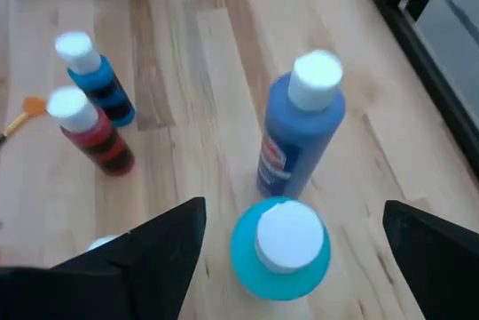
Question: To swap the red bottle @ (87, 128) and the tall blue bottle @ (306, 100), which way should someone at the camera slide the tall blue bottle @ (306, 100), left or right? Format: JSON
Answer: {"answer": "left"}

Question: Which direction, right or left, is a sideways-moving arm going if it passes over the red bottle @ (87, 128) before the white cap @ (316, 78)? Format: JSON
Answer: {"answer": "right"}

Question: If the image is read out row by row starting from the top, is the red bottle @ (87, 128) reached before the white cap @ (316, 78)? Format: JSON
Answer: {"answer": "no"}

